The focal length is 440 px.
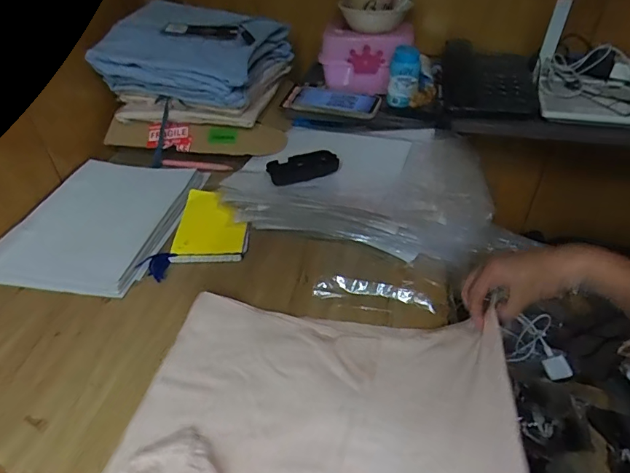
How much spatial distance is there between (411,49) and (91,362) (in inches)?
26.23

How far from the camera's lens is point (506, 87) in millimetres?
745

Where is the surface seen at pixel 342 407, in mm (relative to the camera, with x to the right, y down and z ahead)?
(28, 170, 438)

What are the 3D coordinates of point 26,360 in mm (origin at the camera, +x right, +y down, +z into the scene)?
(-325, 140, 498)

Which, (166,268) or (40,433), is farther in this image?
(166,268)

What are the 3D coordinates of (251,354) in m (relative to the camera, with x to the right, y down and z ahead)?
(-0.070, 0.132, 0.490)

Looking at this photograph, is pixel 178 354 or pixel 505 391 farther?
pixel 178 354

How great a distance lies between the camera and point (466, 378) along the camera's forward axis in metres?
0.415

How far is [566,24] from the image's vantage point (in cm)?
74.7

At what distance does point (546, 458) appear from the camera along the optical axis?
75.4cm

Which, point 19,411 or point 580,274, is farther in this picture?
point 19,411

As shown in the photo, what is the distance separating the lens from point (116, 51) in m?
0.694

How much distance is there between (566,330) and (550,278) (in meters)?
0.604

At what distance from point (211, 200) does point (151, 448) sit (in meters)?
0.366

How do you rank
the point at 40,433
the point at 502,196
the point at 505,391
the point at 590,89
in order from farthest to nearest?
1. the point at 502,196
2. the point at 590,89
3. the point at 40,433
4. the point at 505,391

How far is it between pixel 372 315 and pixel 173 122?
50.5 centimetres

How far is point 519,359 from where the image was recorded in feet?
2.783

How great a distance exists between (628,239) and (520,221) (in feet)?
0.895

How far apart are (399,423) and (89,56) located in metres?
0.697

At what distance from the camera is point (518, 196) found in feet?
3.279

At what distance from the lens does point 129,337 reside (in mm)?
521

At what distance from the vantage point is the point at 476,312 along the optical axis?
44.3 centimetres

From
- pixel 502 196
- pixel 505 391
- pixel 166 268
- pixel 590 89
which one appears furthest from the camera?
pixel 502 196
